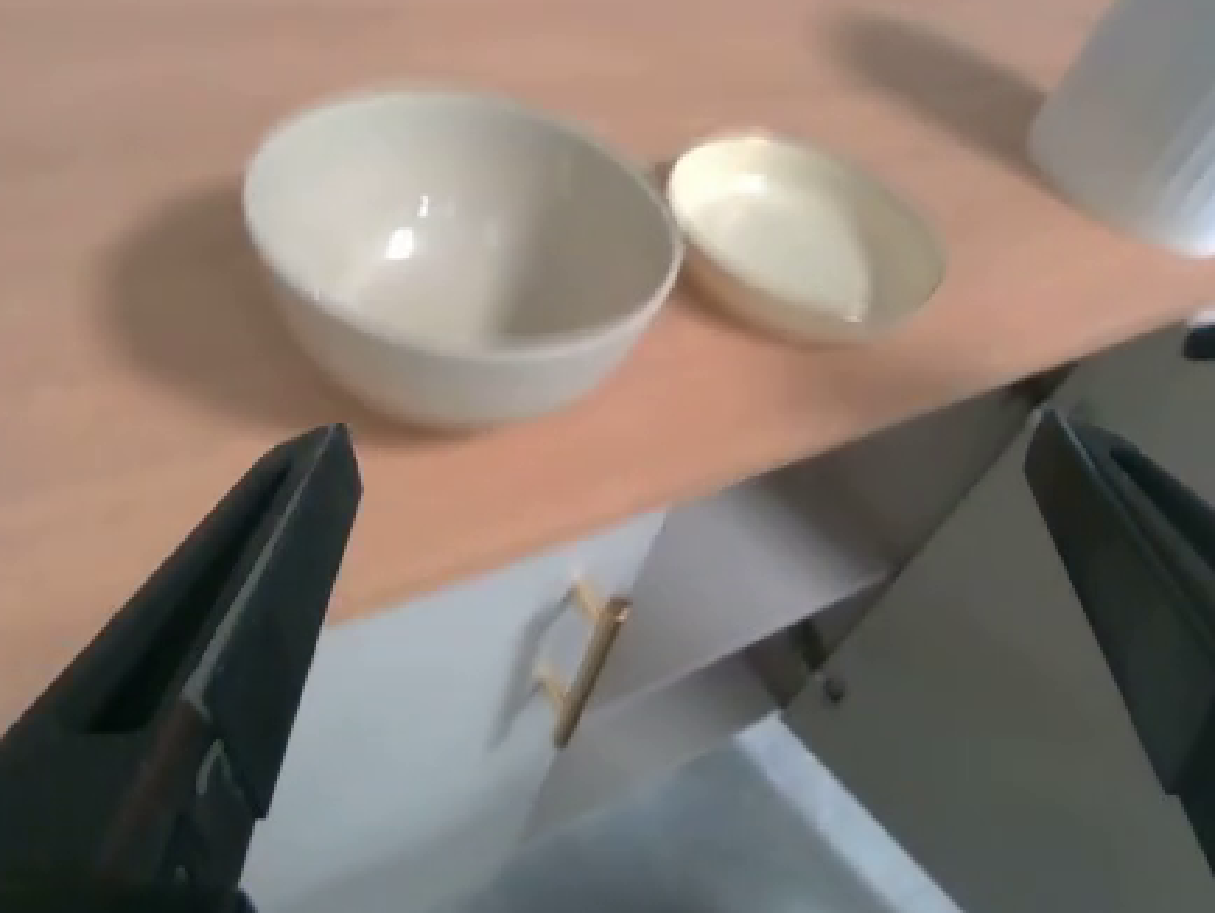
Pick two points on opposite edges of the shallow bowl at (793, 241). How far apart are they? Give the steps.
Real size ≈ 12.0 cm
Endpoints: (667, 187), (927, 298)
Size in the image = √((927 − 667)² + (298 − 187)²) = 283 px
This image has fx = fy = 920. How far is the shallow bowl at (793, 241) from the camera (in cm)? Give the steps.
Depth = focal length × real size ÷ size in the image = 920 × 12.0 ÷ 283 = 39.0 cm
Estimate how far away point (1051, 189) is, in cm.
51.7
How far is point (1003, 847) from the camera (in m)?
0.720
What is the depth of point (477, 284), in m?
0.319
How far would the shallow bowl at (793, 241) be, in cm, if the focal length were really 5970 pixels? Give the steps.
Depth = focal length × real size ÷ size in the image = 5970 × 12.0 ÷ 283 = 253.1 cm
